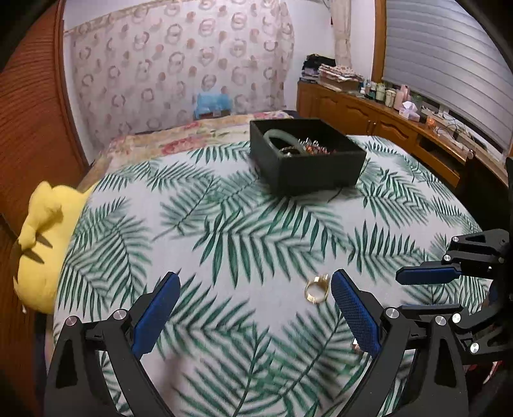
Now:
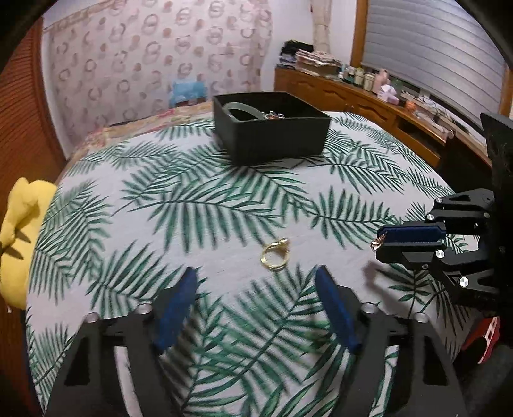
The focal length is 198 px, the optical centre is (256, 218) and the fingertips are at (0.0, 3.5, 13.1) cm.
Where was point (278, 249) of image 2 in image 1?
[319, 284]
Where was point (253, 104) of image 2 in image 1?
[290, 131]
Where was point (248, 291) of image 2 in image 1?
[293, 322]
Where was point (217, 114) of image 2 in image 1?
[254, 139]
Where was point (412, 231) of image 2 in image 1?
[429, 273]
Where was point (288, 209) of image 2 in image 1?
[327, 244]
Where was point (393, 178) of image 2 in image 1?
[419, 209]
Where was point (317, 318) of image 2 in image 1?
[350, 345]
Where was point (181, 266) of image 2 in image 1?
[229, 298]
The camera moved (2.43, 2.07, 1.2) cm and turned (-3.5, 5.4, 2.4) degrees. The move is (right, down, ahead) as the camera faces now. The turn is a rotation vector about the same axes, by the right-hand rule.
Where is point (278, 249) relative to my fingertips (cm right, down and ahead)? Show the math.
Same point in image 1: (319, 284)
Lens distortion: too large to triangulate
Depth by eye ≈ 15.5 cm
Right of the camera = (x - centre x) · depth / focal length = (278 - 256) · 15.5 / 198 = 1.7 cm
Down from the camera = (y - centre y) · depth / focal length = (249 - 218) · 15.5 / 198 = 2.4 cm
From the fingertips = (right, down, depth) - fingertips = (1.7, 2.4, 15.5) - (0.0, 3.5, 13.1) = (1.7, -1.1, 2.4) cm
Between the fingers? no
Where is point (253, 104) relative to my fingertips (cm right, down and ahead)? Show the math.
Same point in image 1: (290, 131)
Lens distortion: too large to triangulate
Depth by eye ≈ 28.4 cm
Right of the camera ≈ -0.5 cm
Down from the camera ≈ -18.6 cm
From the fingertips = (right, down, depth) - fingertips = (-0.5, -18.6, 28.4) - (0.0, 3.5, 13.1) = (-0.5, -22.1, 15.3) cm
Between the fingers? no
